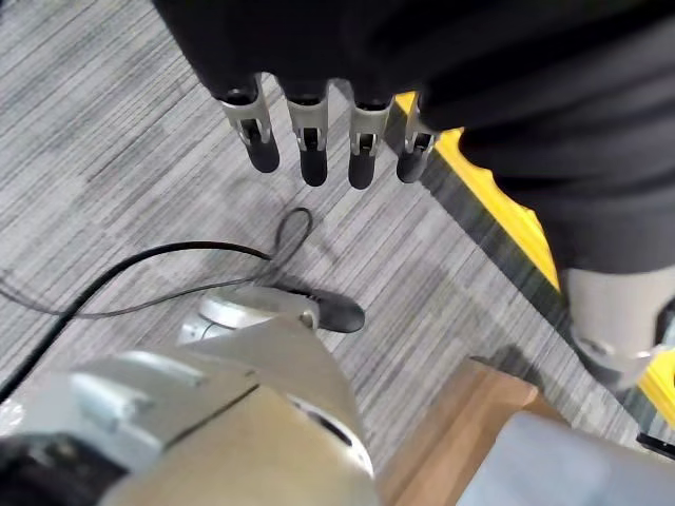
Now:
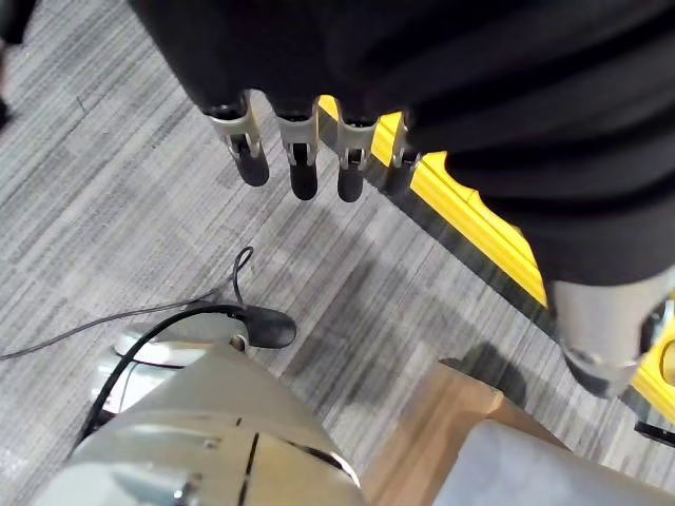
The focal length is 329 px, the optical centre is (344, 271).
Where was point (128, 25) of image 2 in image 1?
hidden
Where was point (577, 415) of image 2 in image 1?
[587, 421]
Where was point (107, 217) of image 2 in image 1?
[192, 194]
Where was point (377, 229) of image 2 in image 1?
[425, 229]
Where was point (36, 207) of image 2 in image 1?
[130, 177]
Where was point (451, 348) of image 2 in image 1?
[481, 347]
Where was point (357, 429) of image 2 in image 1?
[392, 412]
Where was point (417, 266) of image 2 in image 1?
[457, 267]
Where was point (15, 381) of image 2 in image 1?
[94, 335]
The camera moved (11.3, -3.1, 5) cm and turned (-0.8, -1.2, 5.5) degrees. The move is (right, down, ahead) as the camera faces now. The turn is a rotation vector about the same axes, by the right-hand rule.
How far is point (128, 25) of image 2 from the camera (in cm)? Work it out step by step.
Same point in image 1: hidden, so can't triangulate
Depth by eye ≈ 54.3 cm
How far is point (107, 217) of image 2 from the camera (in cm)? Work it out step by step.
Same point in image 1: (192, 194)
Lens distortion: small
Corrected for the turn = (192, 194) rotated by (0.8, 1.2, -5.5) degrees = (193, 204)
Shift in x = 193 - 107 = 86 px
Pixels from centre = 193 - 344 = -151 px
Depth = (focal length * move right - pixels from centre * move ahead) / shift = (329 * 11.3 - (-151) * 5) / 86 = (3717.7 - (-755)) / 86 = 4472.7 / 86 = 52.0 cm
